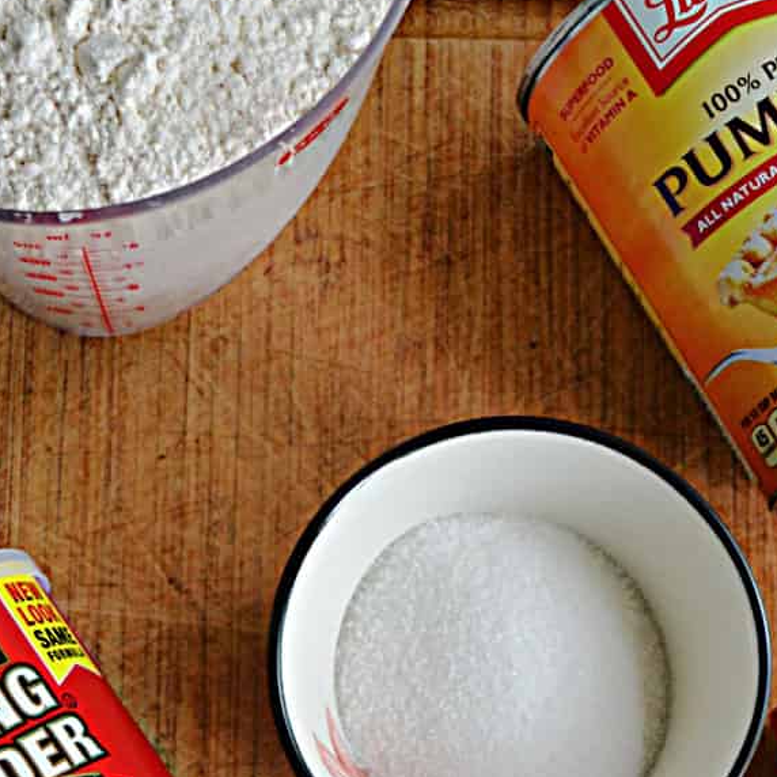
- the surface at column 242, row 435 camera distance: 59.2 centimetres
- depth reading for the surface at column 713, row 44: 54.2 centimetres
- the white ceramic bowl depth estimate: 56.1 centimetres
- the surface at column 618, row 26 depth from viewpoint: 54.7 centimetres
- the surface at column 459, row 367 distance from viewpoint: 59.6 centimetres
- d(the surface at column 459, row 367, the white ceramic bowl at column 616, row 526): 6.2 centimetres
